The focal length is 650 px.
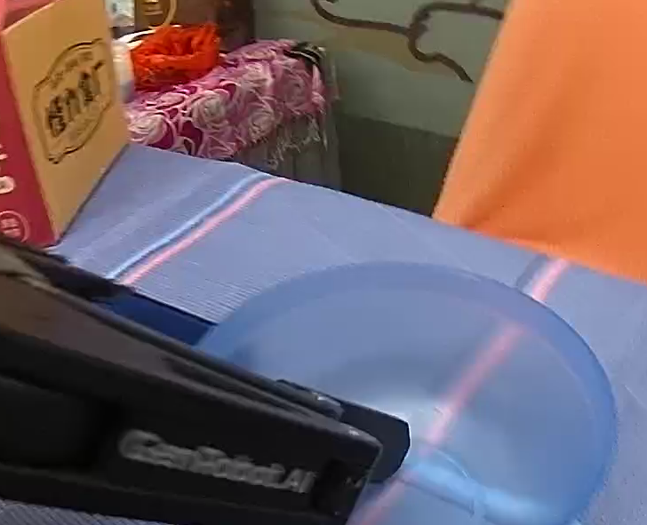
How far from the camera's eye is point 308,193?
1.068 ft

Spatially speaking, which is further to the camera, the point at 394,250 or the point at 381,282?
the point at 394,250

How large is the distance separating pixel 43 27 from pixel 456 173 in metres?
0.51

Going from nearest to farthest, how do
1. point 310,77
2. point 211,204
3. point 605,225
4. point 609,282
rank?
1. point 609,282
2. point 211,204
3. point 605,225
4. point 310,77

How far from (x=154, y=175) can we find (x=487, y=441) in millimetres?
251

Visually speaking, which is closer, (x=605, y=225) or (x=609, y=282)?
(x=609, y=282)

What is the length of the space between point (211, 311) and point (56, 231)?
0.369 feet

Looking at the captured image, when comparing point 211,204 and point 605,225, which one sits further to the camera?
point 605,225

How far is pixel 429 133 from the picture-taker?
139.2 centimetres

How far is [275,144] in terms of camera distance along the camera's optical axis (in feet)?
4.25

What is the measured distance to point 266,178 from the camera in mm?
343

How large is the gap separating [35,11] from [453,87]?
115.6cm

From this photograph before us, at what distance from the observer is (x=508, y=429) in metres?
0.18

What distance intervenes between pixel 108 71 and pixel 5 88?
89 mm

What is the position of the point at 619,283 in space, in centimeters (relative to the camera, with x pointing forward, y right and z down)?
(24.4, 11.6, 0.6)

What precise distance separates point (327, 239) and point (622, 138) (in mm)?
434

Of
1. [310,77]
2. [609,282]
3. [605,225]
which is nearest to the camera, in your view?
[609,282]

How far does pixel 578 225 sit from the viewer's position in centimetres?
64.9

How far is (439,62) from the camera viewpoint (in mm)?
1324

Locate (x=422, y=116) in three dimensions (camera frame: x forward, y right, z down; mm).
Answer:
(1405, 204, -318)

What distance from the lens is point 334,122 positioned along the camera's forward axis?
1439mm

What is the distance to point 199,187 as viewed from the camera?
1.129 feet

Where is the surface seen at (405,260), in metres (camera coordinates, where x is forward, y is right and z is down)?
(0.269, 0.033, -0.001)
